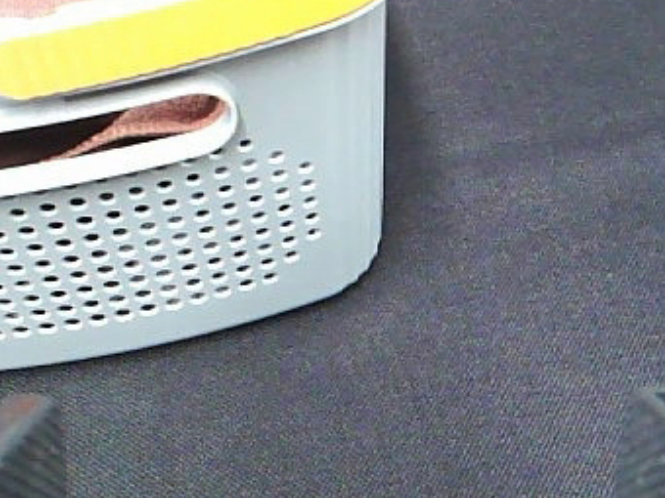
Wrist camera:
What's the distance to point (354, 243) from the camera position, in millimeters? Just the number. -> 417
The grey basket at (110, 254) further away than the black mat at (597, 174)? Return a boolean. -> False
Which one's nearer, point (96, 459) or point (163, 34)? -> point (163, 34)
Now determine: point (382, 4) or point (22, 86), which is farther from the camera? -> point (382, 4)
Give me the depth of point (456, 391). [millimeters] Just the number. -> 410
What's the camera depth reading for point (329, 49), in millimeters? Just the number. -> 319
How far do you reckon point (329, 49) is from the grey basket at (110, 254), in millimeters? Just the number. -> 119
